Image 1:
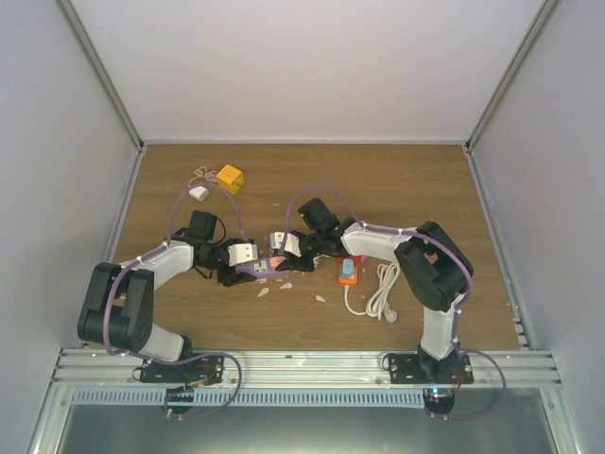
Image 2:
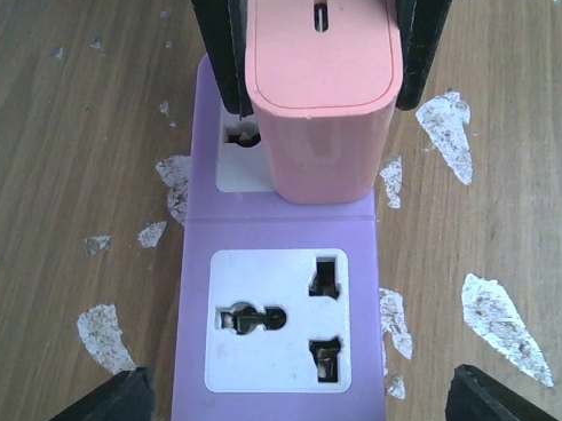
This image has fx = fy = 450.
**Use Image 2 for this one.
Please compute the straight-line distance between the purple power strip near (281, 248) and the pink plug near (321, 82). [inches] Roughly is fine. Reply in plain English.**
About 2 inches apart.

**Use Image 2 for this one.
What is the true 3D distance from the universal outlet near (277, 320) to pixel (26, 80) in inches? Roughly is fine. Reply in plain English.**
It's about 6 inches.

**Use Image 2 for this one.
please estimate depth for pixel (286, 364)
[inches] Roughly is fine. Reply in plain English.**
Maybe 4 inches.

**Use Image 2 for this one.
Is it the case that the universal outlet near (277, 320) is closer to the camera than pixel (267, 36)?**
nope

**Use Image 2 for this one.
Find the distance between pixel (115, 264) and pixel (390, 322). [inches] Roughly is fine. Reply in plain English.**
roughly 4 inches

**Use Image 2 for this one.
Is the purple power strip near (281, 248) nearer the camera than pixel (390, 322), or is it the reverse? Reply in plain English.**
That would be the purple power strip near (281, 248).

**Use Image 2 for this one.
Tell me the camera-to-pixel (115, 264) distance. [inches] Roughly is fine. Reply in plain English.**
I'd say 6 inches.

